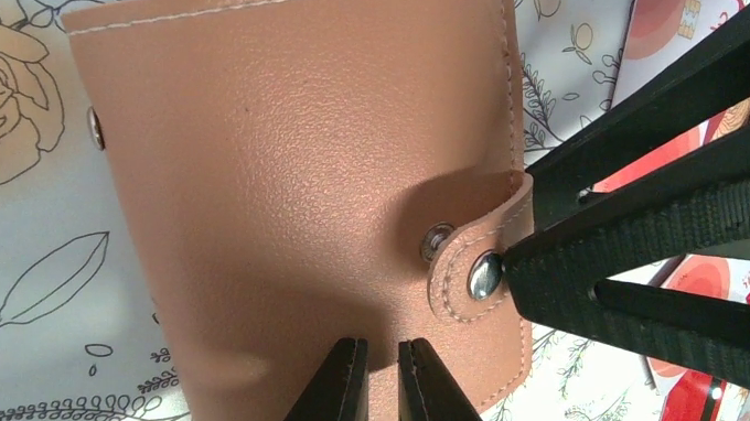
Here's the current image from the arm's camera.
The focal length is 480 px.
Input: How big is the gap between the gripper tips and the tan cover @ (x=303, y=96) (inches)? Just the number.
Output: 2.2
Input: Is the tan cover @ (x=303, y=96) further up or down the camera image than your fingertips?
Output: up
